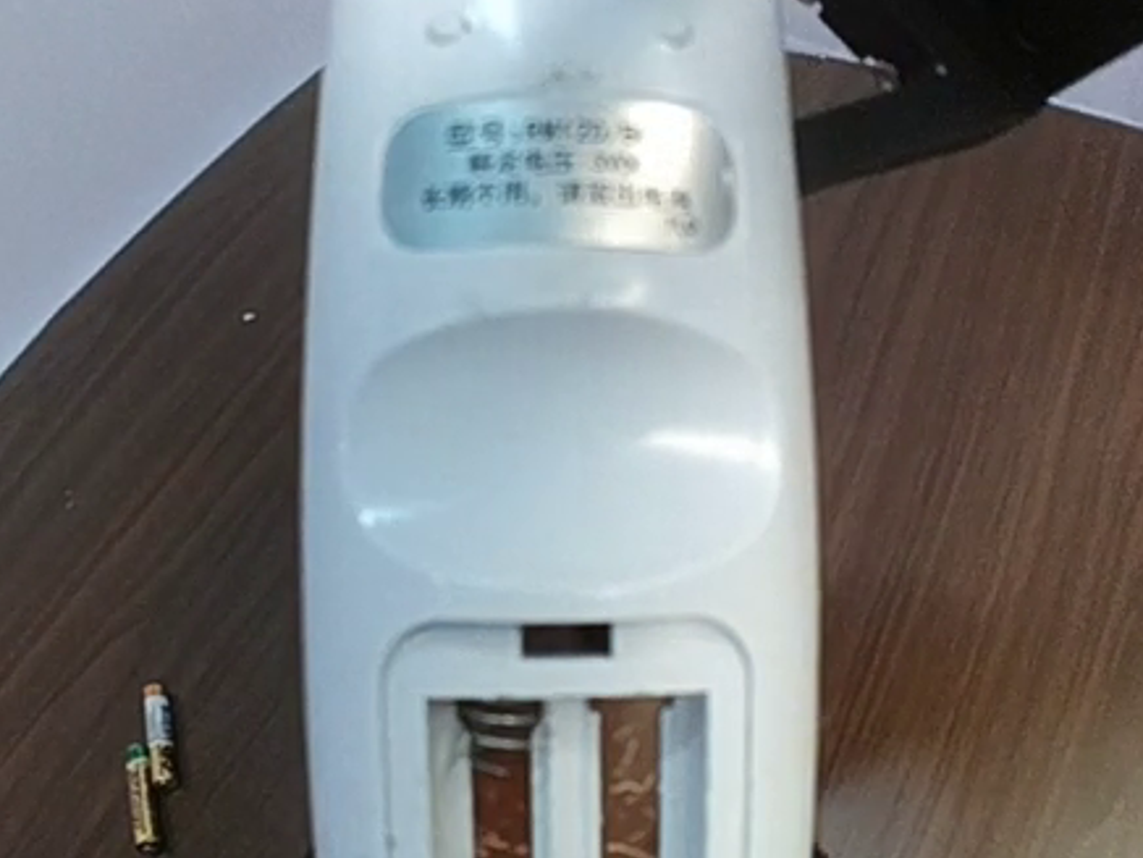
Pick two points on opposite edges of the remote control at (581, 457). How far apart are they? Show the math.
Physical span ≈ 4.0 cm
Edges: (305, 457), (813, 457)
Apparent span = 813 - 305 = 508 px
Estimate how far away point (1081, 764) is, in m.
0.24
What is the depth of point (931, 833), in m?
0.24
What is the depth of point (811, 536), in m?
0.07
